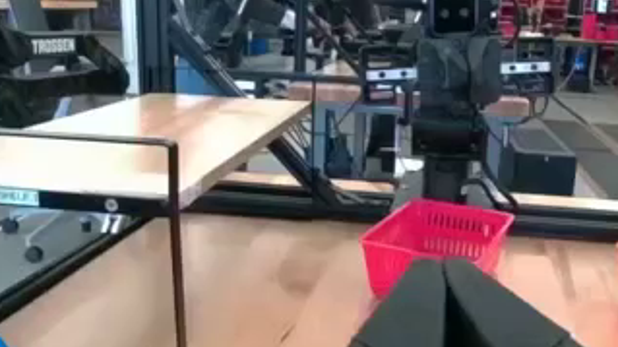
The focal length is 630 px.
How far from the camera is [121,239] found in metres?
0.718

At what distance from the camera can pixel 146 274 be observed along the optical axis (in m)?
0.631

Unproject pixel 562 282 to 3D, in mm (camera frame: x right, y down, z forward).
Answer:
(258, 110, 604)

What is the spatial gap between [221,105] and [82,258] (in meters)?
0.212

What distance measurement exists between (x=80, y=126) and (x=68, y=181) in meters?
0.168

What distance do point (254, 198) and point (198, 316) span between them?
0.285 m

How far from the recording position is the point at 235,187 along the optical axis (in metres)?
0.848

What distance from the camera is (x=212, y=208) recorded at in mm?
810

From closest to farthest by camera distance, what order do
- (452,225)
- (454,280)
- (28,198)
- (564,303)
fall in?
(454,280) < (28,198) < (564,303) < (452,225)

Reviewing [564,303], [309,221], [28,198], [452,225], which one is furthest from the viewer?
[309,221]

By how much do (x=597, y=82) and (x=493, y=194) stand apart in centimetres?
422.5

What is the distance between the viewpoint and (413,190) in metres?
0.780

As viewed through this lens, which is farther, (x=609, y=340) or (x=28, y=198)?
(x=609, y=340)

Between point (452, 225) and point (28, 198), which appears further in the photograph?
point (452, 225)

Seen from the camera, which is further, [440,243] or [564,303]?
[440,243]

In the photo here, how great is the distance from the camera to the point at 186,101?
2.310 ft

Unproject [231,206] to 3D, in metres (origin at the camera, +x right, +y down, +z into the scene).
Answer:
(-0.094, 0.042, 0.808)

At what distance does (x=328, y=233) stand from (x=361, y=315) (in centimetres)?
20.1

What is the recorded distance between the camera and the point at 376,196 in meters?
0.828

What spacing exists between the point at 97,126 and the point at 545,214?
530 mm

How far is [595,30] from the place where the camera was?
4.328 m

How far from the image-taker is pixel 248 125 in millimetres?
590

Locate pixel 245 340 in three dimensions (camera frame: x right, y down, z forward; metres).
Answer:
(-0.049, 0.133, 0.505)
